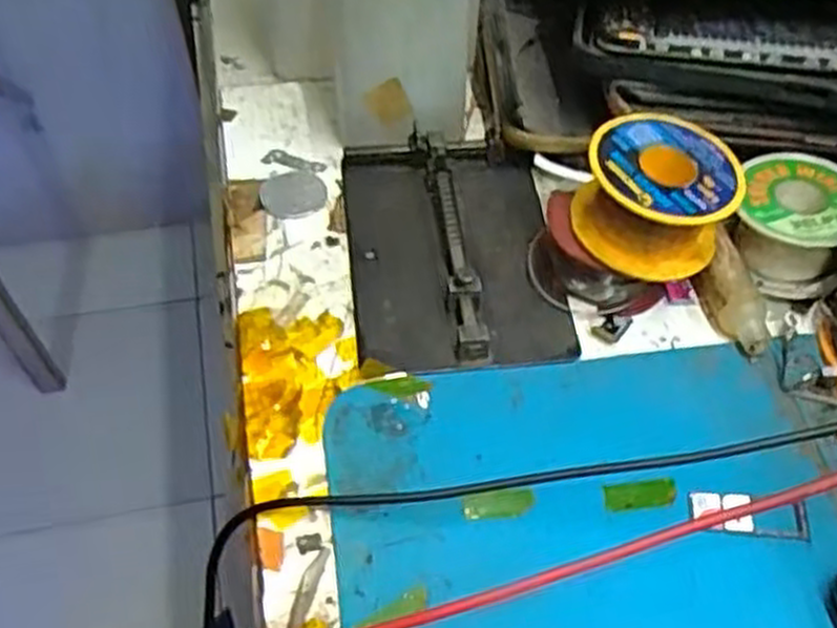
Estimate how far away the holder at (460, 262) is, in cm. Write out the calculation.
Edge pixels: (355, 321), (573, 322)
Physical size ≈ 8.5 cm
Size in pixels = √((573 − 355)² + (322 − 321)²) = 218 px
Focal length ≈ 840 px
Depth = focal length × physical size ÷ size in pixels = 840 × 8.5 ÷ 218 = 32.8 cm
